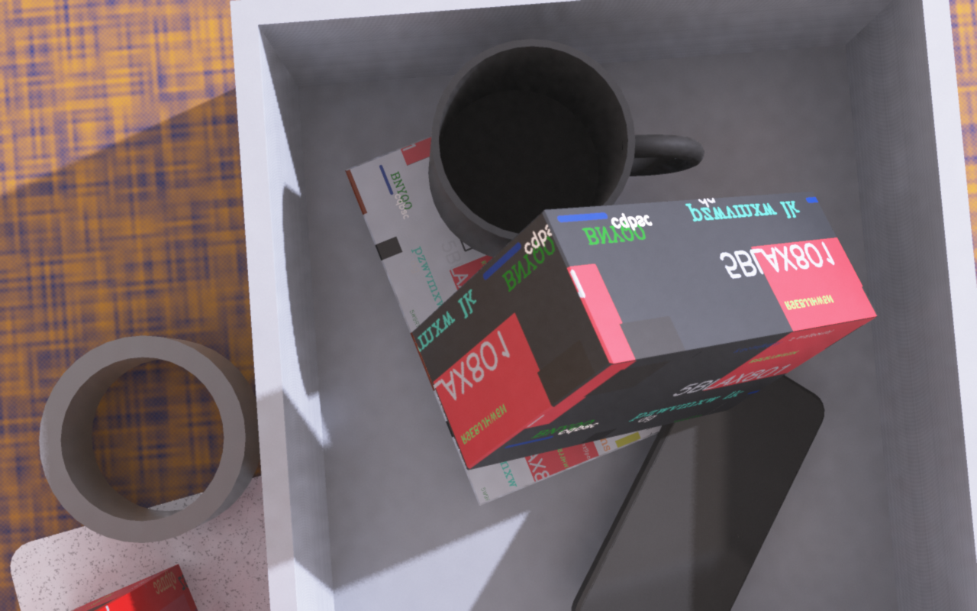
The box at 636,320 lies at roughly 46.3 centimeters from the camera.
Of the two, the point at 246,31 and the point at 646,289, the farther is the point at 246,31.
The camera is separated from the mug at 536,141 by 62.5 centimeters.
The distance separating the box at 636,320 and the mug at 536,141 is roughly 18.5 centimeters.
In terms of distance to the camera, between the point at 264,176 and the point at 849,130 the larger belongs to the point at 849,130.
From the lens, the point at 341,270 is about 66.6 centimeters away.
